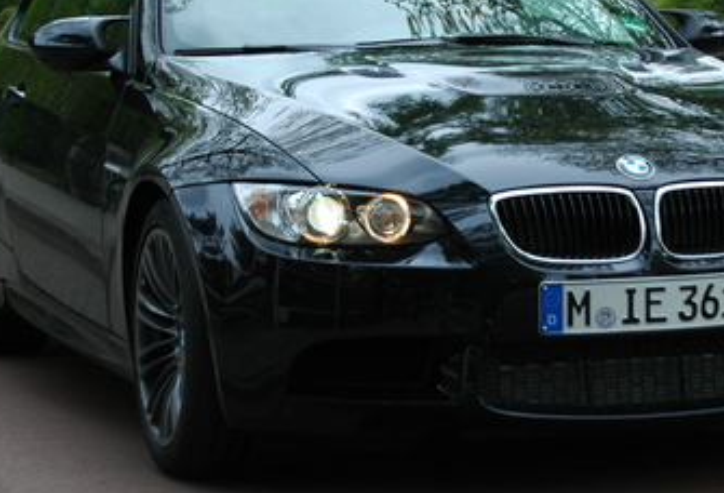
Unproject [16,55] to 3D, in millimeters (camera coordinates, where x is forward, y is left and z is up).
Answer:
(7824, 1230, 681)

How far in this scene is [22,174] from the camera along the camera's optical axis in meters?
7.20

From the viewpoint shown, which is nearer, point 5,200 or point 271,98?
point 271,98

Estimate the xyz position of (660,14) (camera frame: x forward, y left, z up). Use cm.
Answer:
(718, -99, 77)

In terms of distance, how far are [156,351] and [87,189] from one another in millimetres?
723

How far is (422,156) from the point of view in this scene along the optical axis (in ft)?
17.5

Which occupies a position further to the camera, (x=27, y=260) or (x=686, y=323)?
(x=27, y=260)

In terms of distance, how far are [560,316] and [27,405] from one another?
2502 millimetres

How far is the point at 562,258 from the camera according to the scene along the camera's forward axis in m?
5.25

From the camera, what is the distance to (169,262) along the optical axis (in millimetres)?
5763

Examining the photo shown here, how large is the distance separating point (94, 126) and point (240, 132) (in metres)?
1.00

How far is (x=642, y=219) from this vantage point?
5.30 m

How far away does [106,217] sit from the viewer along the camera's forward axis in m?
6.21

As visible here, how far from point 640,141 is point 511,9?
4.13 feet

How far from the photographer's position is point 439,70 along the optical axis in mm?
5959

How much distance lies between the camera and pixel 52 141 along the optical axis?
6.87 m

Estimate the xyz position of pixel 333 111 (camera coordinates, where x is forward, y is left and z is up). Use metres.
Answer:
(5.61, 0.07, 0.35)

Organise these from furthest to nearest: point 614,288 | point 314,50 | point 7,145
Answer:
1. point 7,145
2. point 314,50
3. point 614,288

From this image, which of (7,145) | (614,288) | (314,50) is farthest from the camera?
(7,145)

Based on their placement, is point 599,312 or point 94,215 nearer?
point 599,312

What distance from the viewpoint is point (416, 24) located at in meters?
6.43

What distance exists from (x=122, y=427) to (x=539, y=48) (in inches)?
67.9

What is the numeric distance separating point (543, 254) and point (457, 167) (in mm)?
299
